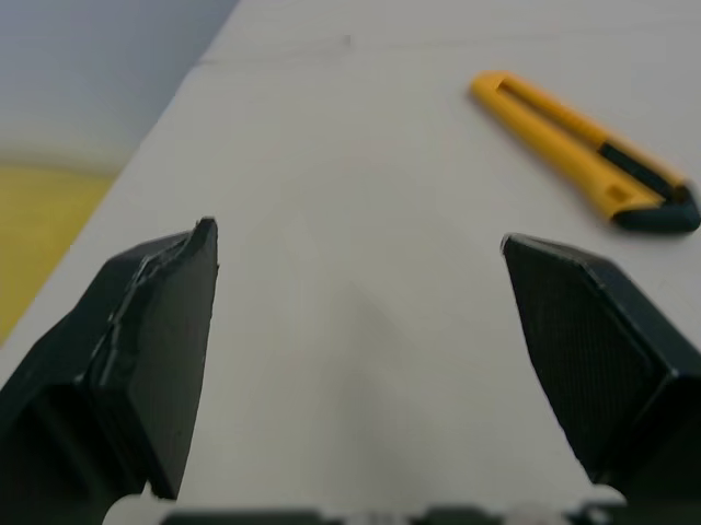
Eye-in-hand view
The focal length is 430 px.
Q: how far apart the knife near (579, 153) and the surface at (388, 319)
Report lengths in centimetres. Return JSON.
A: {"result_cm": 13.6}
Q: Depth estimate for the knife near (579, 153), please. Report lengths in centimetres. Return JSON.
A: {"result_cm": 21.3}
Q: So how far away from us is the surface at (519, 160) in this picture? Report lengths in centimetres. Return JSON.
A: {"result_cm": 23.4}
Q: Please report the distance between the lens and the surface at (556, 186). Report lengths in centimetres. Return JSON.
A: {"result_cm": 21.6}
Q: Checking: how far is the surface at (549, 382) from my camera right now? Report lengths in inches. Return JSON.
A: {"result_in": 3.2}
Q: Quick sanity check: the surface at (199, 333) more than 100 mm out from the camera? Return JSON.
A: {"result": false}
